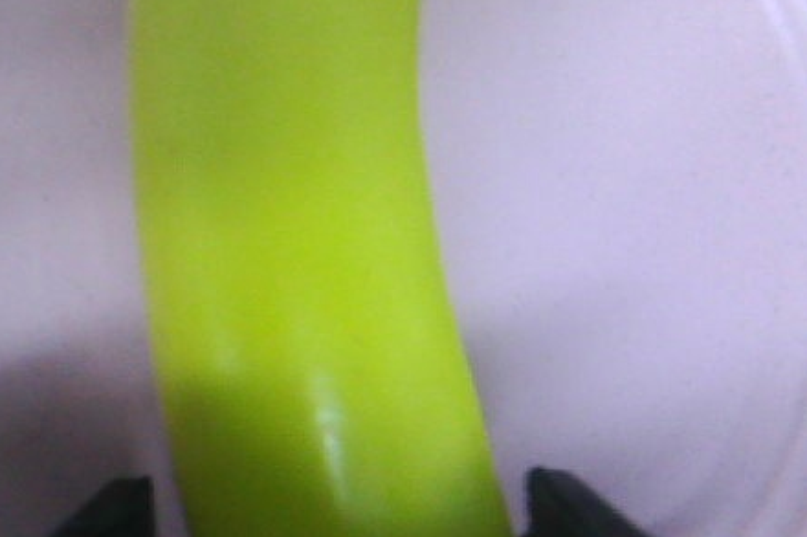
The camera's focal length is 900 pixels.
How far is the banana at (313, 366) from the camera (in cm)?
10.2
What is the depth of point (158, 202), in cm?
9.8
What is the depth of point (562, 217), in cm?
14.7
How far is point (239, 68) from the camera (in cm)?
9.4
